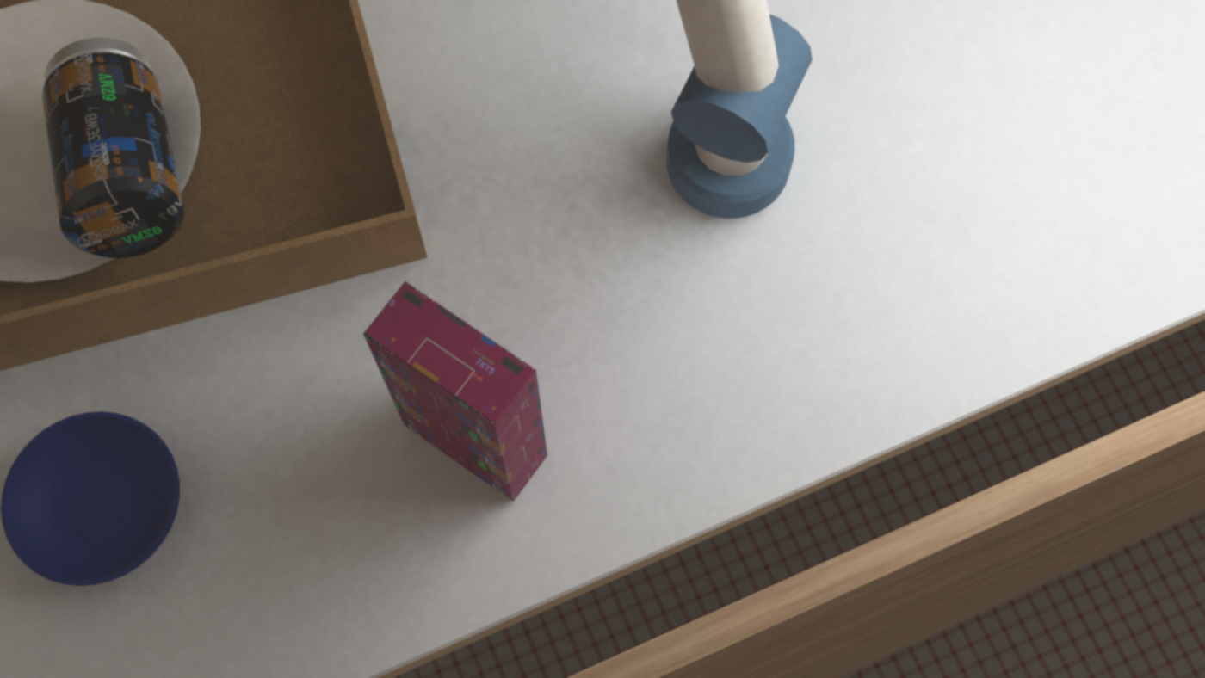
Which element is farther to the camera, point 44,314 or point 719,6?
point 44,314

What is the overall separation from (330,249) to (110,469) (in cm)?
20.8

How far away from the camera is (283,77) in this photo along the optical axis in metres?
1.124

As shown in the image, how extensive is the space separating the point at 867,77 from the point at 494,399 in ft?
1.437

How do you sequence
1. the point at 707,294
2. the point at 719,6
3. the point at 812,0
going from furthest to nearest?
the point at 812,0, the point at 707,294, the point at 719,6

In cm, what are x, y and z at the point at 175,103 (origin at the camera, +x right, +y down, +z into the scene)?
(-30.4, -16.7, 109.8)

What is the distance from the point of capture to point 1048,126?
1.114m

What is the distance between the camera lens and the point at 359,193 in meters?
1.094

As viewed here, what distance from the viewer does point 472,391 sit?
0.850m

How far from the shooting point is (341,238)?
3.319 ft

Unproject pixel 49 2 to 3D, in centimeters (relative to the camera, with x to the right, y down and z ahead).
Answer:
(-40.0, -24.4, 111.8)

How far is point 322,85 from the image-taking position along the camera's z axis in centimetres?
112.1

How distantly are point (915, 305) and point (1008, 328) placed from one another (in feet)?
0.214

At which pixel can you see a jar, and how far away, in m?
(110, 150), 0.989 m

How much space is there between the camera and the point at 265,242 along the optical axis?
1.082m

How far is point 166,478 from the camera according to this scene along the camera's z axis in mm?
1013

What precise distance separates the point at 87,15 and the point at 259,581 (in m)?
0.434

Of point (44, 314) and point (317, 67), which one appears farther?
point (317, 67)
